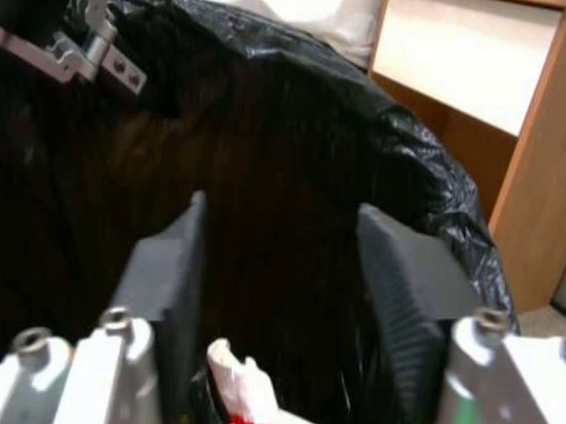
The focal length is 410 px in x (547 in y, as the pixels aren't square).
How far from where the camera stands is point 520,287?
83.2 cm

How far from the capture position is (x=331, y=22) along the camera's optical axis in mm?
887

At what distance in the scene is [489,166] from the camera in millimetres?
1012

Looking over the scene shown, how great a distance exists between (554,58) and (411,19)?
0.952 ft

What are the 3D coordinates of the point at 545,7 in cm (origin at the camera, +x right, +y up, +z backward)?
(38.8, 22.8, -64.3)

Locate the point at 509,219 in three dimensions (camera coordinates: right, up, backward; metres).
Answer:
(0.392, -0.012, -0.732)

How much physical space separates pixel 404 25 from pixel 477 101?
21.5 cm

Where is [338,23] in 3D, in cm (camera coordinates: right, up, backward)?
(11.5, 30.1, -90.0)

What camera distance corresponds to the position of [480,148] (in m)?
1.03

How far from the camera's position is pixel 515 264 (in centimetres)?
79.4

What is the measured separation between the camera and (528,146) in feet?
2.24

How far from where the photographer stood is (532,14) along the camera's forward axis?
659mm

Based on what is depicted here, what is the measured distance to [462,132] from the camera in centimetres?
107.1

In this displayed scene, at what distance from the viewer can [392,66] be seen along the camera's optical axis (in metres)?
0.91
